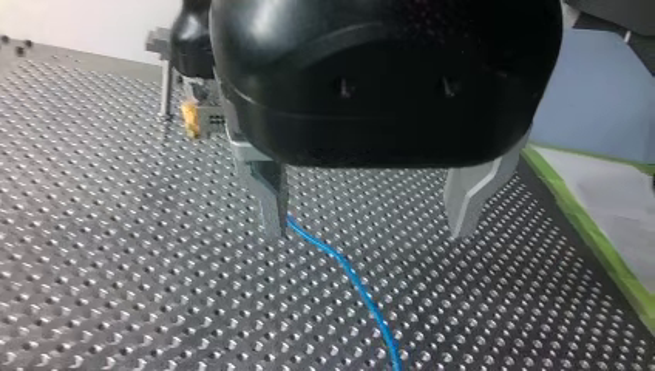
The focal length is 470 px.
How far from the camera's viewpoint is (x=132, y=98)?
625mm

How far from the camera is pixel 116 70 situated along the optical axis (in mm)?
679

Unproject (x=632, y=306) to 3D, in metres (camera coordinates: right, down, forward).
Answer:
(0.336, 0.124, 0.525)

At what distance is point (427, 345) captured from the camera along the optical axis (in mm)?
403

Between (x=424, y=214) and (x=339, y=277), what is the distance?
0.577ft

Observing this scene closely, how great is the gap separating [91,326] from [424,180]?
1.453 ft

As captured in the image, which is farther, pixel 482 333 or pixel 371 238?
pixel 371 238

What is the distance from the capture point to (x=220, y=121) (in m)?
0.34

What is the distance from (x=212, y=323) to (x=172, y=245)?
0.316ft

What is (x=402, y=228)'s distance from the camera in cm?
53.7

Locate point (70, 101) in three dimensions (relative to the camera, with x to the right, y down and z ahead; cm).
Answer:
(-32.1, -11.6, 58.0)

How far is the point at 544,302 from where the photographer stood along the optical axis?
0.49 meters

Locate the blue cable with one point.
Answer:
[356, 285]

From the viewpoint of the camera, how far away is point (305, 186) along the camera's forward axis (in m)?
0.56

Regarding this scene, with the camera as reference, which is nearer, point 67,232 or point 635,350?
point 67,232

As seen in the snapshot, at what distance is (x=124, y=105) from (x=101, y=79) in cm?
8.0

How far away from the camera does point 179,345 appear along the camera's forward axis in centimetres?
34.3

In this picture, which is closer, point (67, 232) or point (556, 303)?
point (67, 232)
